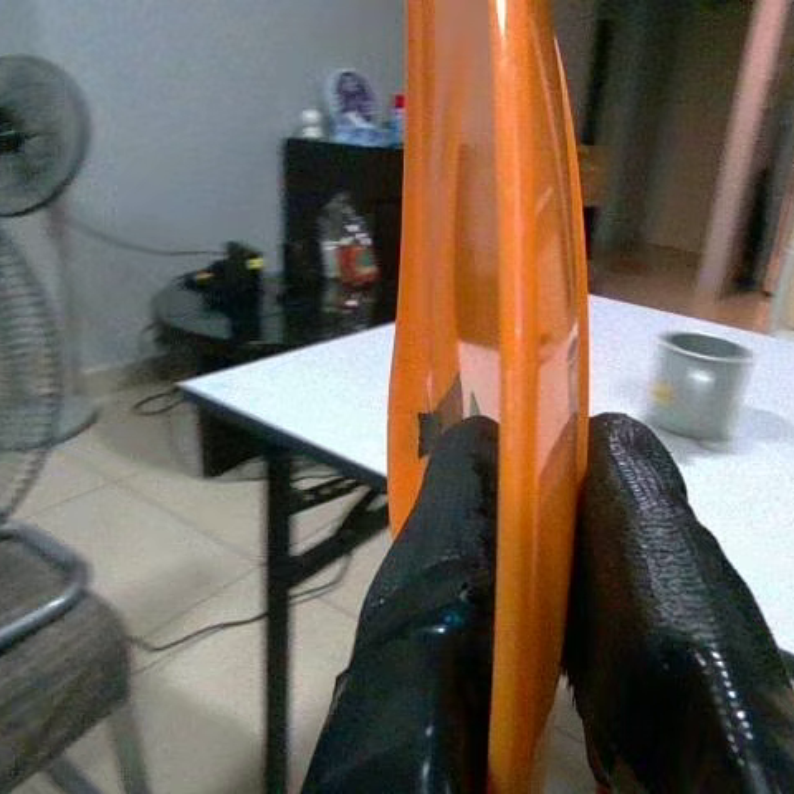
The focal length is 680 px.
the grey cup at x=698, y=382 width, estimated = 3.1 inches
